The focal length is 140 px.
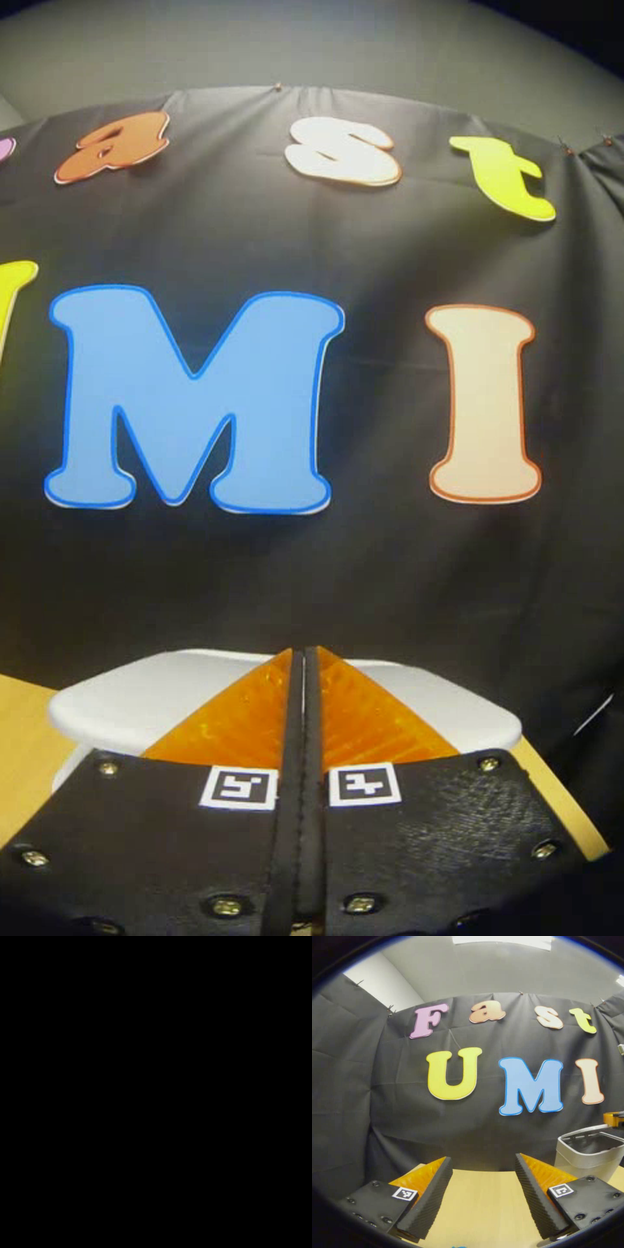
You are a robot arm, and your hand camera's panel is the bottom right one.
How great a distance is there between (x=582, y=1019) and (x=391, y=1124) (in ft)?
3.505

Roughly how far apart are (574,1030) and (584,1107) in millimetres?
373

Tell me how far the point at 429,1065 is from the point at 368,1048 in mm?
403

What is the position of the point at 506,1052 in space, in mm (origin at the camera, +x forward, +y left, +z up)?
(469, -136, 164)

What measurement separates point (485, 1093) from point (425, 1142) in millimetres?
329

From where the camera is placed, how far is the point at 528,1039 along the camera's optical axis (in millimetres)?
455

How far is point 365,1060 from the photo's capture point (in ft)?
1.823

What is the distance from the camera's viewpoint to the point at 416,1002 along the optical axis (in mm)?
841

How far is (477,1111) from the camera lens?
476mm

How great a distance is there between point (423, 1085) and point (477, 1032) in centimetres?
31.5

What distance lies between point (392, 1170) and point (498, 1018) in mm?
975

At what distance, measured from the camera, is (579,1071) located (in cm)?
39.7

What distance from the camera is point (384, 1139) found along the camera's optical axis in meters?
0.557

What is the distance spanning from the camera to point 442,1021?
538 mm

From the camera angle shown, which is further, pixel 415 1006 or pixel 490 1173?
pixel 415 1006

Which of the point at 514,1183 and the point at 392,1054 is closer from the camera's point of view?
the point at 514,1183

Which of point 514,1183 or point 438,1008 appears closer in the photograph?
point 514,1183

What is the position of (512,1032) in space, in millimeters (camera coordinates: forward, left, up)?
(470, -168, 263)

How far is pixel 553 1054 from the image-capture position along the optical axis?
0.431 metres

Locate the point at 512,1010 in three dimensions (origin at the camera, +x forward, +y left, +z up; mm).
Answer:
(481, -181, 408)

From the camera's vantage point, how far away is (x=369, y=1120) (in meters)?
0.578
